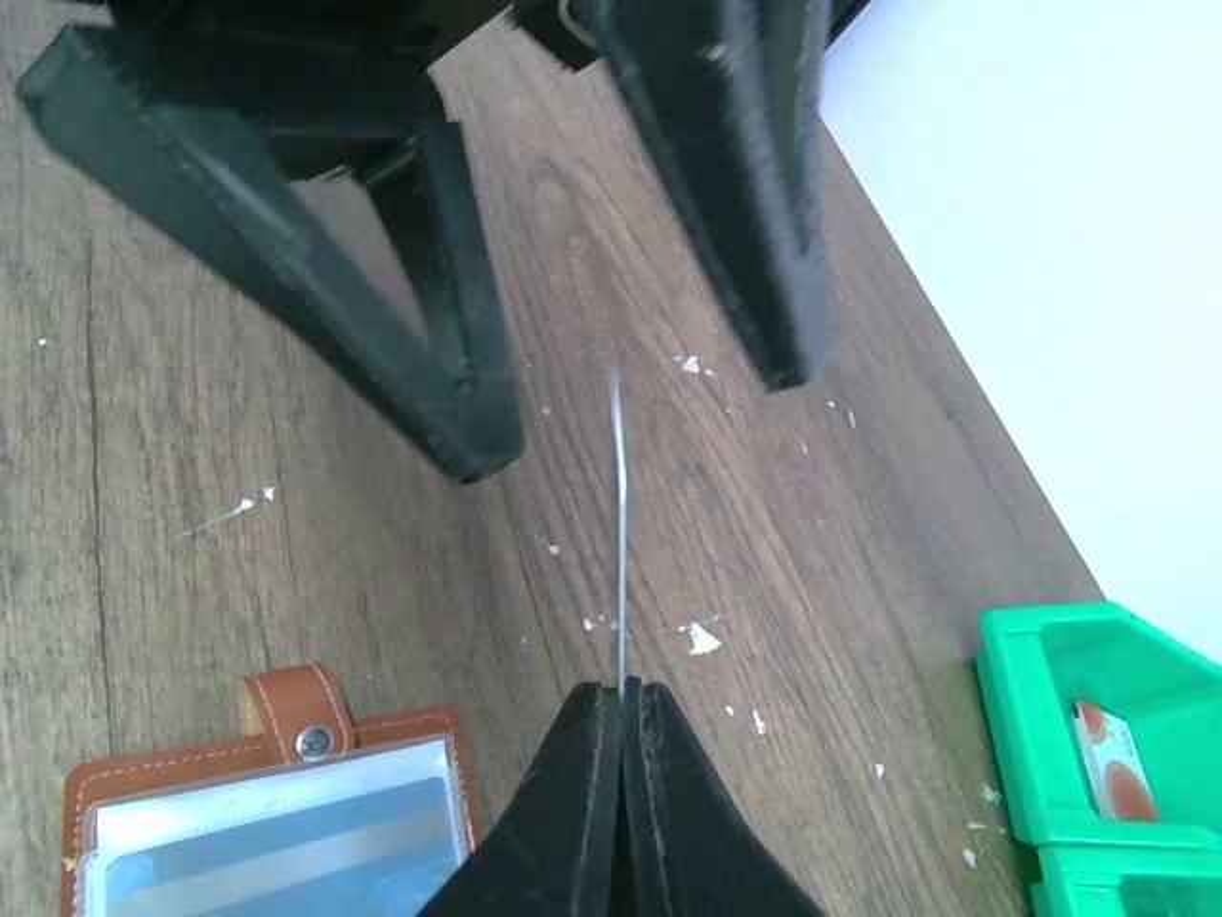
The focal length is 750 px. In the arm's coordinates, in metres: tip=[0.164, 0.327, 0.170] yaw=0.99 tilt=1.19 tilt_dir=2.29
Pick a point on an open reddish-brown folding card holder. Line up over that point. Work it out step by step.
Open reddish-brown folding card holder: at (268, 824)
Going straight down, the gripper lands at: (305, 881)
Error right in the image: about -0.014 m
Error up in the image: about 0.011 m
Image right, in the arm's axes = (cos(yaw), sin(yaw)) = (cos(0.99), sin(0.99)) = (0.549, 0.836)
Image up, in the arm's axes = (-sin(yaw), cos(yaw)) = (-0.836, 0.549)
Move = error right * image right + error up * image up = -0.014 * (0.549, 0.836) + 0.011 * (-0.836, 0.549) = (-0.017, -0.006) m
Goal = tip + move = (0.164, 0.327) + (-0.017, -0.006) = (0.147, 0.321) m
Distance to move = sqrt((-0.017)^2 + (-0.006)^2) = 0.018 m
Lined up before the move (within 0.02 m)? 0.018 < 0.02, so yes
